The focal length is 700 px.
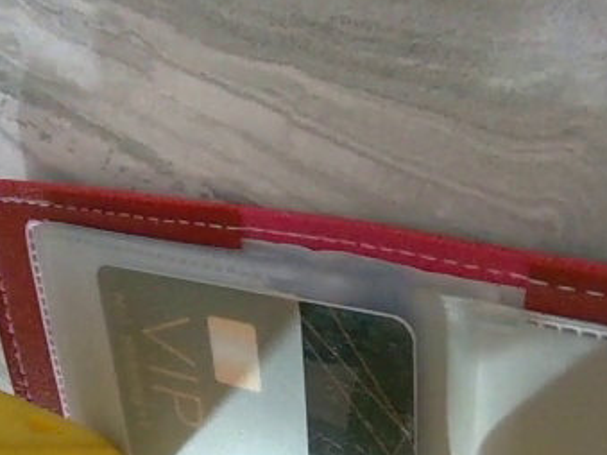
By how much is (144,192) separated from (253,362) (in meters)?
0.03

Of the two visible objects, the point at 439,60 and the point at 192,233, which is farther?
the point at 192,233

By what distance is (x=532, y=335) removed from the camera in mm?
82

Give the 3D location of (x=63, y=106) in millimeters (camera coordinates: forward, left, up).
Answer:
(119, 40, 20)

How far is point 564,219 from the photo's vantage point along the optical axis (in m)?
0.08

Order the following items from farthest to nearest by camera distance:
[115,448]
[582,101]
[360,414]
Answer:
1. [115,448]
2. [360,414]
3. [582,101]

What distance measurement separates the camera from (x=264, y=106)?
0.10m

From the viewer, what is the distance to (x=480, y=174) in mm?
84

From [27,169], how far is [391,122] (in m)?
0.07

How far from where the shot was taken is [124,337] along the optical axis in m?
0.12

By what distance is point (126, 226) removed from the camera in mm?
113

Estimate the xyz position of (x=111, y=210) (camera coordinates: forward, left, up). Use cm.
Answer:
(11.5, 3.1, 0.3)

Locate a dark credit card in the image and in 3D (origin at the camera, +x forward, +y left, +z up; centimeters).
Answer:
(357, 448), at (9.8, -0.8, -3.2)

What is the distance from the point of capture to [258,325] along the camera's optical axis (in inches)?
3.96

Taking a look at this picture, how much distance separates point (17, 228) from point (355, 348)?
0.229ft

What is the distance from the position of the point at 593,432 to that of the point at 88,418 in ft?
0.29

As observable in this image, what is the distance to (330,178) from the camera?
9.5 centimetres

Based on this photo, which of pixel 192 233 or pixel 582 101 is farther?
pixel 192 233
